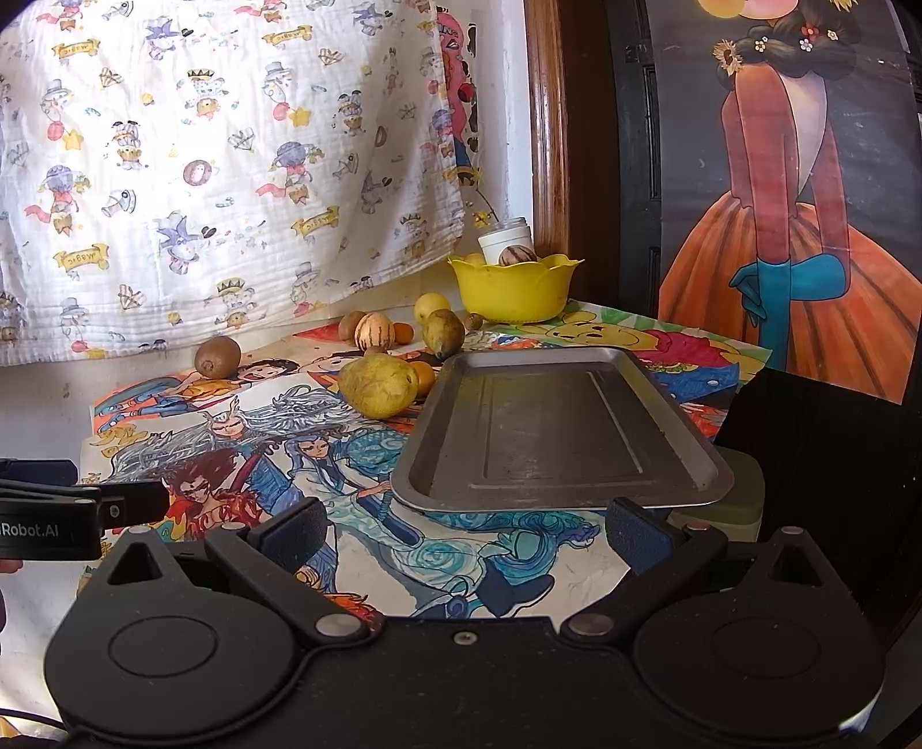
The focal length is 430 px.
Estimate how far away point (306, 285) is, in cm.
52.5
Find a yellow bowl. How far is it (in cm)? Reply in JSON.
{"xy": [523, 292], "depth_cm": 60.3}
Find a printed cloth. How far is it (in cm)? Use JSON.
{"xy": [206, 167], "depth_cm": 38.0}
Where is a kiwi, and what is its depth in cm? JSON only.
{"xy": [219, 355], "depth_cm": 44.8}
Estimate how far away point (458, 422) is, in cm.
34.6
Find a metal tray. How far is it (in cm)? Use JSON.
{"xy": [574, 427], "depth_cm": 32.7}
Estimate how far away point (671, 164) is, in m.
0.726
